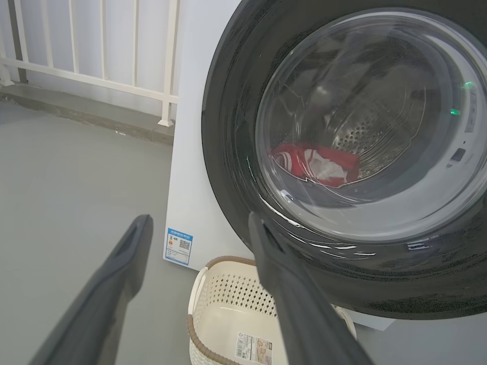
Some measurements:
Question: I'm about to grab the paper label at (180, 240). How wide is it? Roughly is fine.
Answer: 0.06 meters.

Question: how far away is the white railing at (169, 99) from the camera in this shot
Roughly is fine.
Answer: 1.16 meters.

Question: Camera-wise, the white washing machine at (283, 136) or the paper label at (180, 240), which is closer?
Answer: The white washing machine.

Question: The basket at (232, 322) and the paper label at (180, 240): distance? Roughly is fine.
Answer: 0.21 meters.

Question: depth from camera for the basket at (232, 322)
Roughly is fine.
Answer: 0.52 meters.

Question: Please determine how far apart the white railing at (169, 99) and the white washing machine at (283, 136) are. Roughly is fine.
Answer: 0.82 meters.

